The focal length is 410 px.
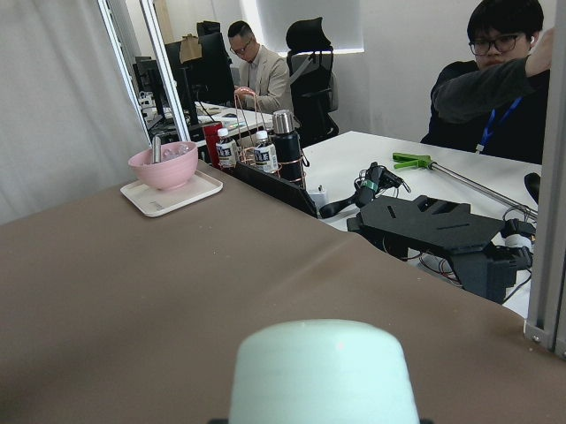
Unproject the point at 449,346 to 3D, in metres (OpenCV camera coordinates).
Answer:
(0.197, 0.162, 0.487)

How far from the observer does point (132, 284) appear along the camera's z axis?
0.746 meters

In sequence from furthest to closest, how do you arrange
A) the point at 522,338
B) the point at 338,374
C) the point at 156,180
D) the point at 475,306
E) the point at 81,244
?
the point at 156,180
the point at 81,244
the point at 475,306
the point at 522,338
the point at 338,374

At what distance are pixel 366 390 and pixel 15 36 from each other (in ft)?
6.242

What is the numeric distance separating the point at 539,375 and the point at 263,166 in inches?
32.60

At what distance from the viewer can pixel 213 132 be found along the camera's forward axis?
50.00 inches

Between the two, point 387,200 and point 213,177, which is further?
point 213,177

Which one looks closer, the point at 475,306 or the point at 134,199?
the point at 475,306

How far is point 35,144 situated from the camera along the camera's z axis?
1.647m

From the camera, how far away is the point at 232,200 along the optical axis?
1022 millimetres

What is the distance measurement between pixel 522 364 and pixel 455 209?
1.114 feet

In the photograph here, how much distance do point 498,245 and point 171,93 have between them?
3.405ft

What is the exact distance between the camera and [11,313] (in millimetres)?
734

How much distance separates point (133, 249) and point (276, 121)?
52.7 cm

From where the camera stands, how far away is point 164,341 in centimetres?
59.2

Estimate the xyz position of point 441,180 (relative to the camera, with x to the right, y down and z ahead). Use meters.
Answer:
(0.428, -0.082, 1.111)

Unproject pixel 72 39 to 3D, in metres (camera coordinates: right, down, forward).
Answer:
(-0.850, -0.689, 1.636)

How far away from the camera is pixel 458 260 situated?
0.626 m

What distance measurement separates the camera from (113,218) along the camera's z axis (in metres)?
1.056

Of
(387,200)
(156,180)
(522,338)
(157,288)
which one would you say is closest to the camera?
(522,338)

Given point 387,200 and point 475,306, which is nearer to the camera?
point 475,306

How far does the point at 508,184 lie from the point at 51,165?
167.3 cm

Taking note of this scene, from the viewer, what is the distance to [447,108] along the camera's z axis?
111.6 centimetres
